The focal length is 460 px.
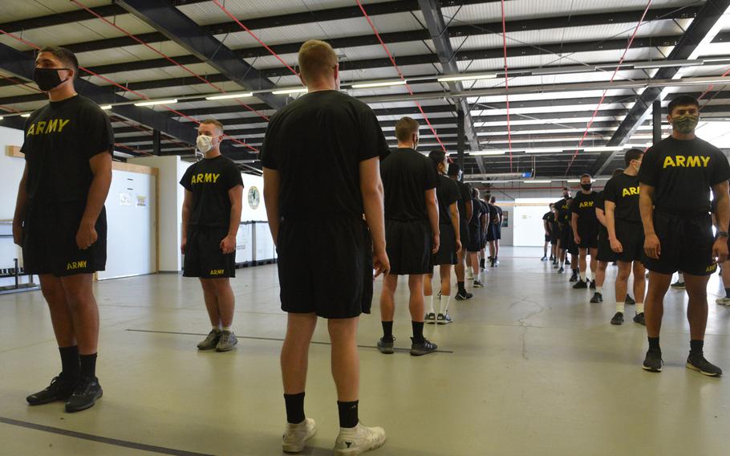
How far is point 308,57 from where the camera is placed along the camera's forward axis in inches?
70.0

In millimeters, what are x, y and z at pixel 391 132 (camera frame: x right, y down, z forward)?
(1004, -3661, 17609)

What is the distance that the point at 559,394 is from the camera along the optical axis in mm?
2412

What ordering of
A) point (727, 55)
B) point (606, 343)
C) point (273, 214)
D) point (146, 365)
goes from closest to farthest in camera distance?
point (273, 214) < point (146, 365) < point (606, 343) < point (727, 55)

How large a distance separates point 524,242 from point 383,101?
16835 millimetres

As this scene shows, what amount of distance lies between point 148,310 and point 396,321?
9.14 ft

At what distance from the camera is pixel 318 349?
3324mm

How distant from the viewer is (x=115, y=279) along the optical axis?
8.56 m

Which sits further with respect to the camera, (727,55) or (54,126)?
(727,55)

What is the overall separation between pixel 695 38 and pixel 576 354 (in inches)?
342

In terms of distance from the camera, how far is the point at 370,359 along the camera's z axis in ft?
10.1

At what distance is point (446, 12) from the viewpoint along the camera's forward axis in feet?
28.9

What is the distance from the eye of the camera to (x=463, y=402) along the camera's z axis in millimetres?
2301

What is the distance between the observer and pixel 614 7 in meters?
8.57

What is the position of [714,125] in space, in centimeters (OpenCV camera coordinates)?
(1210, -354, 1584)

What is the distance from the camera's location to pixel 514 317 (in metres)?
4.60

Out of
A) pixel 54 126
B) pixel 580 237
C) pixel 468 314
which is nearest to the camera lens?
pixel 54 126

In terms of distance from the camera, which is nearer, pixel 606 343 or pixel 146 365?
pixel 146 365

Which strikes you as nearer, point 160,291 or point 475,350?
point 475,350

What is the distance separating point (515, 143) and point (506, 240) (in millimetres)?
9476

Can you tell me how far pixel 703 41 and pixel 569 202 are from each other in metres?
3.95

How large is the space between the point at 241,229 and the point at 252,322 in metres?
7.29

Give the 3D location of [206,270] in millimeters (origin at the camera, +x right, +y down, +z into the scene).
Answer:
(-1146, 305, 3309)
